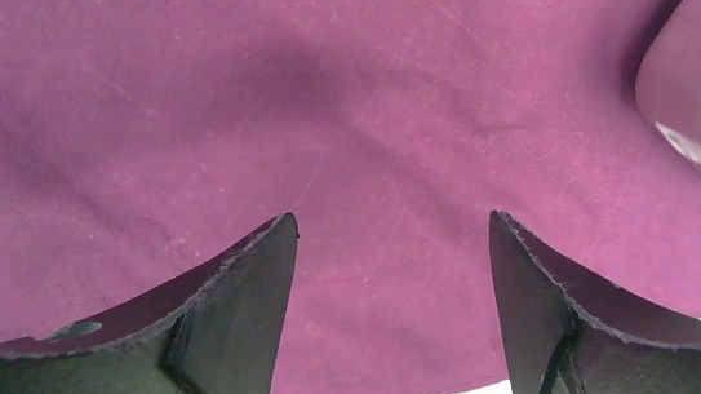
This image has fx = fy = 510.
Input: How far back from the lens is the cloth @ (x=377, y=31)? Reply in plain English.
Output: The cloth sits about 19.3 centimetres away.
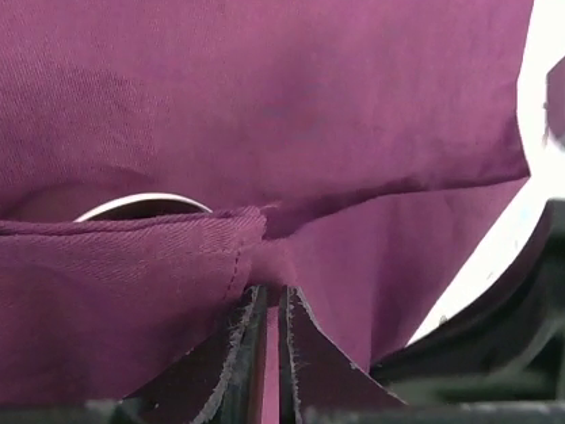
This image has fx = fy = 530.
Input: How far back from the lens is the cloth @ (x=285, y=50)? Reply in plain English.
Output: The cloth sits about 19.0 centimetres away.
